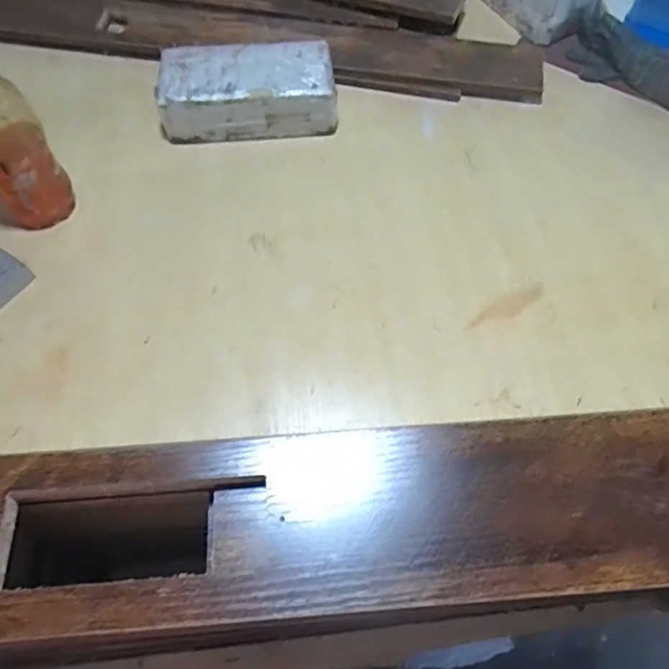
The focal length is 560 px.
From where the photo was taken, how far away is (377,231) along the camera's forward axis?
1.991ft

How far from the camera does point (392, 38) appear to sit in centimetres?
74.4

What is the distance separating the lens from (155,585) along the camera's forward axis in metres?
0.258

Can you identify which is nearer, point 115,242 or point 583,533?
point 583,533

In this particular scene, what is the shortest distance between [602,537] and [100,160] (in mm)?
636

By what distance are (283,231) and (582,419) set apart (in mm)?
400

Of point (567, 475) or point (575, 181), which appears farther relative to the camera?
point (575, 181)

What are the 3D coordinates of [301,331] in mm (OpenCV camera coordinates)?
(-33, -3, 558)

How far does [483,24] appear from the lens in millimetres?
797

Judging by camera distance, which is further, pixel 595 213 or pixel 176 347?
pixel 595 213

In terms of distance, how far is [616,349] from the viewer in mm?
546

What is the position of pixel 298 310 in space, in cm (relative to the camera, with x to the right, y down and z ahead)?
(-3.7, -2.4, 57.0)

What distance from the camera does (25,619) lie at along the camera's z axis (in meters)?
0.251

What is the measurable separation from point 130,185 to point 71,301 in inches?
6.06

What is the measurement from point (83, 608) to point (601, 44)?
0.834 meters

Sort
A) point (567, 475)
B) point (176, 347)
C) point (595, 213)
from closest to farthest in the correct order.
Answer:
point (567, 475)
point (176, 347)
point (595, 213)

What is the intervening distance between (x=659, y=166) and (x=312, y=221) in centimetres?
41.2

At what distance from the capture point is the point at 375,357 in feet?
1.787

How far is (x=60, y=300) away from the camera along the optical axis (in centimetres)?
57.0

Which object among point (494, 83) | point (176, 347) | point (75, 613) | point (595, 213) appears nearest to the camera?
point (75, 613)

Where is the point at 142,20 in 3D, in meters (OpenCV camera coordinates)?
(-0.261, -0.426, 0.761)

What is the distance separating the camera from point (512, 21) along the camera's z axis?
0.794 meters

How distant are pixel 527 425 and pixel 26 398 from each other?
44.6cm
